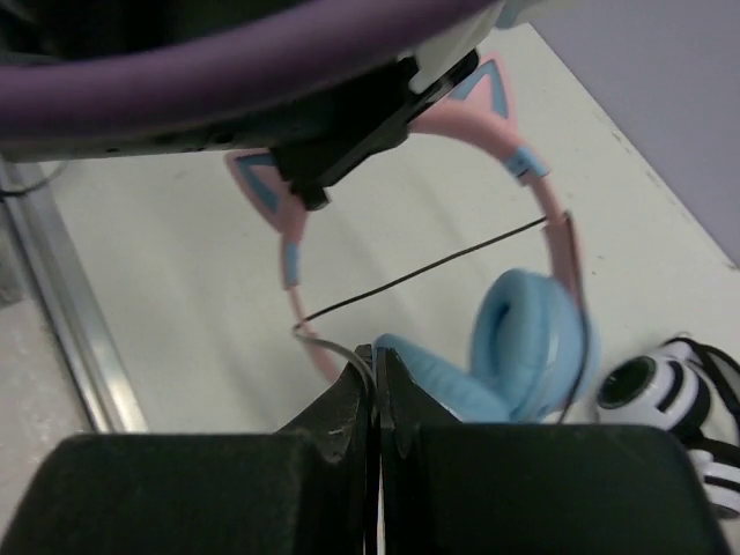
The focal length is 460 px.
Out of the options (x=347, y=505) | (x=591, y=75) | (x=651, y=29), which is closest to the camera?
(x=347, y=505)

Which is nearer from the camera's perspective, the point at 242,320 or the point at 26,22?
the point at 26,22

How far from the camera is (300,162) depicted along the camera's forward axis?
198 millimetres

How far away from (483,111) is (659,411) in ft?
0.985

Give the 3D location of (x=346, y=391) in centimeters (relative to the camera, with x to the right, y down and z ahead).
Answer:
(-0.7, 2.5, 10.1)

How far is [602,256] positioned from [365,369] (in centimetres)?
52.0

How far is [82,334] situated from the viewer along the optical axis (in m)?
0.389

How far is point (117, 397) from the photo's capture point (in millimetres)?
376

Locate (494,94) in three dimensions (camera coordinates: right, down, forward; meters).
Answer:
(0.072, -0.114, 0.276)

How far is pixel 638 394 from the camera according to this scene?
397 mm

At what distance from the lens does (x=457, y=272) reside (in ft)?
1.633

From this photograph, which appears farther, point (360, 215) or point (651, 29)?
point (651, 29)

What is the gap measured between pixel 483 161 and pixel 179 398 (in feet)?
1.427

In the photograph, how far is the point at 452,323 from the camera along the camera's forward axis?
472 millimetres

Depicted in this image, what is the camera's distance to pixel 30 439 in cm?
34.8

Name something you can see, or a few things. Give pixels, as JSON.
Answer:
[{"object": "thin black cable", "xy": [428, 268]}]

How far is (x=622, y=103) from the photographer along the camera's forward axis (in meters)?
0.635

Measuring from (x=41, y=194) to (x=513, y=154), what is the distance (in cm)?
43.4
